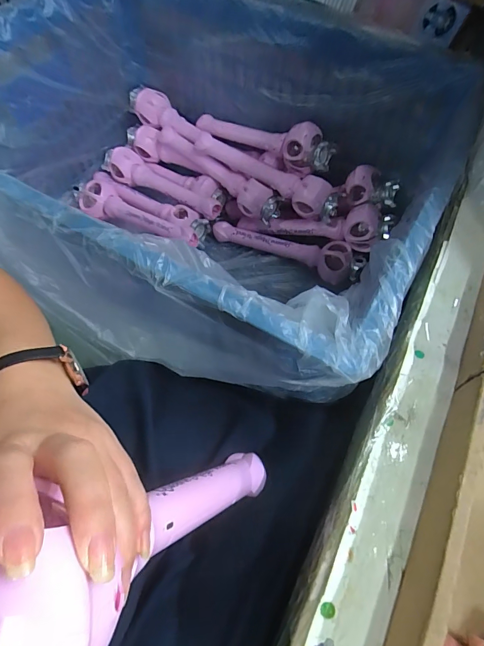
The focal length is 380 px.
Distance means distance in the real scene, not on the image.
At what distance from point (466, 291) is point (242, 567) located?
1.256 feet

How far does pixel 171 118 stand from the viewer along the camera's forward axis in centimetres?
91.8

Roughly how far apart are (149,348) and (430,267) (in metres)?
0.367

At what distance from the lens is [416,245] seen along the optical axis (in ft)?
1.403

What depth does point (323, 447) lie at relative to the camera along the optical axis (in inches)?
16.88

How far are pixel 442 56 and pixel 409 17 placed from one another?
12.1cm

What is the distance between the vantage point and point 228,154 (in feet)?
2.795

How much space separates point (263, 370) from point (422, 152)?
58.1 cm

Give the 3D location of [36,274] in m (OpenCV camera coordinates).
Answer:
(-0.263, -0.062, 0.479)

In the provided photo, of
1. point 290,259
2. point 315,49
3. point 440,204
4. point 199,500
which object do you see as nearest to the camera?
point 199,500

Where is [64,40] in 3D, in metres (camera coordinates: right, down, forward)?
(-0.352, -0.561, 0.746)

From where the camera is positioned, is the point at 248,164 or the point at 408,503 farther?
the point at 248,164

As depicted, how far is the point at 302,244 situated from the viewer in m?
0.884

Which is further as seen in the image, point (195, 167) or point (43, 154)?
point (195, 167)

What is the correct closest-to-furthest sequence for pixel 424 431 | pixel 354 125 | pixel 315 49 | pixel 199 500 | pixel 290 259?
pixel 199 500
pixel 424 431
pixel 315 49
pixel 354 125
pixel 290 259

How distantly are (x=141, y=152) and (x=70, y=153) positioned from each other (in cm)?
16.8

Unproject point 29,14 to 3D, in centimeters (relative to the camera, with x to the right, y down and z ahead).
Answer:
(-37.4, -54.2, 66.0)

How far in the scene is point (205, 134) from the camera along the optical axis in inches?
34.16

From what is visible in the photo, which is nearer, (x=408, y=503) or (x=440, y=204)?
(x=408, y=503)

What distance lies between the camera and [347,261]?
83.9 centimetres

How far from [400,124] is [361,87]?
10.3 centimetres

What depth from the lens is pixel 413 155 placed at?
0.739 metres

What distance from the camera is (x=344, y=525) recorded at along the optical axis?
1.008 feet
